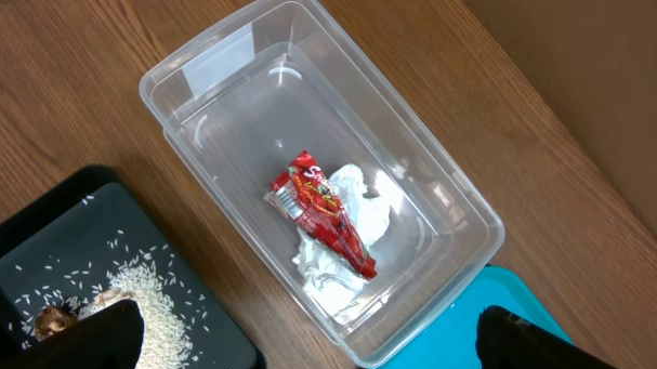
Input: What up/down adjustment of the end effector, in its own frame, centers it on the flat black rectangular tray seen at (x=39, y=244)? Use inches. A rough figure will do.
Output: Down 5 in
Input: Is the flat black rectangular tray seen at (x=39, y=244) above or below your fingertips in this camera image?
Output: Above
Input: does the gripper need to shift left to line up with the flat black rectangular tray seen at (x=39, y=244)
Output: Yes
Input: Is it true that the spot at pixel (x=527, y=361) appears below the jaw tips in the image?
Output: Yes
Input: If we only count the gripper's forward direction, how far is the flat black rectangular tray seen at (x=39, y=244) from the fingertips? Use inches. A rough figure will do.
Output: 9 in
